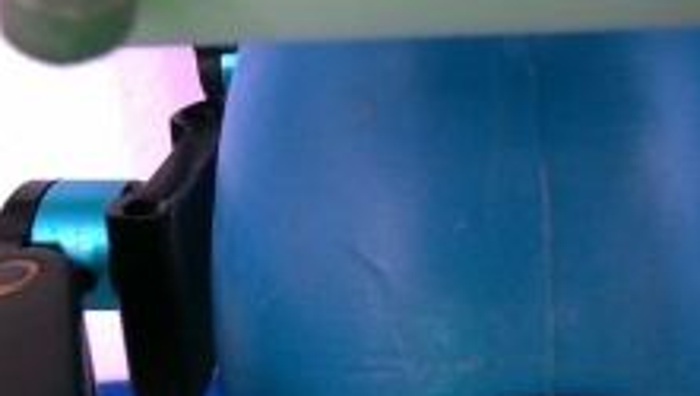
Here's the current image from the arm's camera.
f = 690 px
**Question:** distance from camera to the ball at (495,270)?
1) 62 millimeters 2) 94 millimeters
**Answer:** 1

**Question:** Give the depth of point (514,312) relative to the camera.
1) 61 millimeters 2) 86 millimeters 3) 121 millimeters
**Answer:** 1

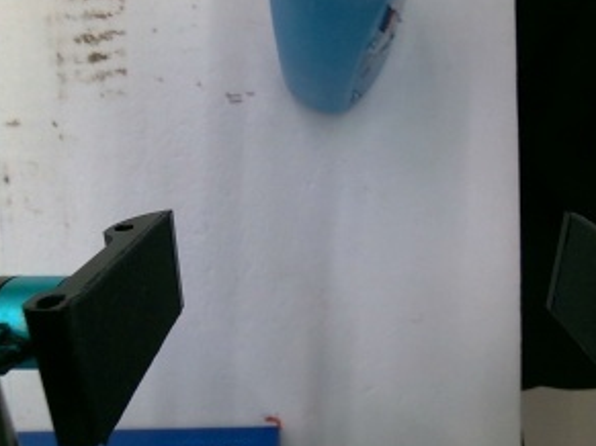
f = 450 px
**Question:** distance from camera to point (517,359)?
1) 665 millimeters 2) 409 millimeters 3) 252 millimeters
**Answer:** 3

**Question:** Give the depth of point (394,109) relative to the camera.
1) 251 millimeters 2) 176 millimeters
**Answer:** 1

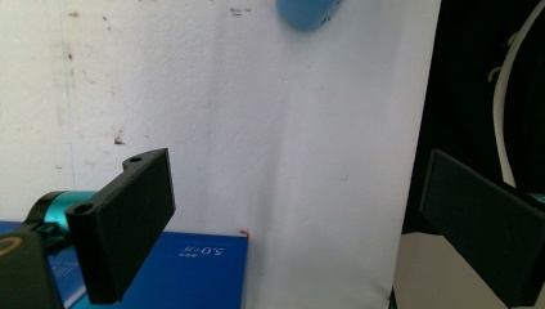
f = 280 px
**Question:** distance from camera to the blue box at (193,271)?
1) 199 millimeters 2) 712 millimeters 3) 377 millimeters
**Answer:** 1

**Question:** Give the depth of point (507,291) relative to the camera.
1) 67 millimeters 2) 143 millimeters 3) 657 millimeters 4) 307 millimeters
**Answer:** 1

